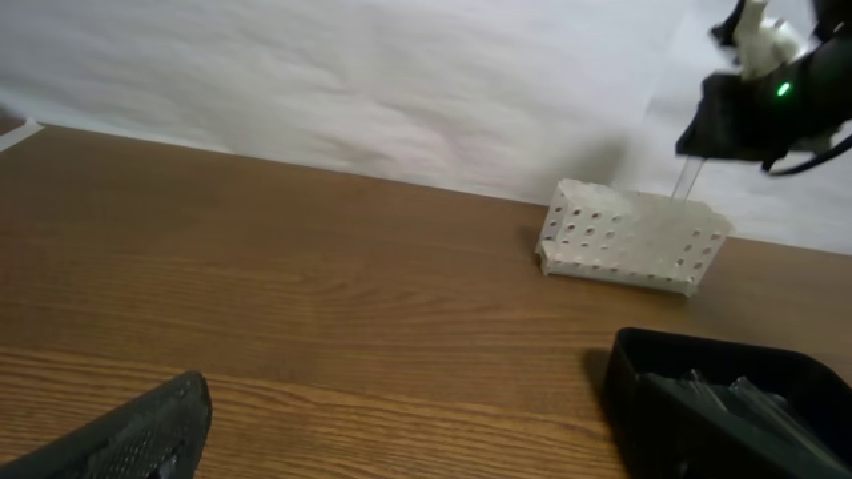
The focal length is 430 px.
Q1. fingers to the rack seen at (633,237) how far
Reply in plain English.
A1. Distance is 43.9 centimetres.

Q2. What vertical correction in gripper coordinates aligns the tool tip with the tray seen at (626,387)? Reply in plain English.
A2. It's 16.4 centimetres down in the gripper's frame.

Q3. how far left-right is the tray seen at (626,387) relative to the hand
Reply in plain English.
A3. It comes to 14.3 centimetres right.

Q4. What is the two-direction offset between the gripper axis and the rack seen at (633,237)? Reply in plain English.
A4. You'd move 21.1 centimetres right and 13.1 centimetres down.

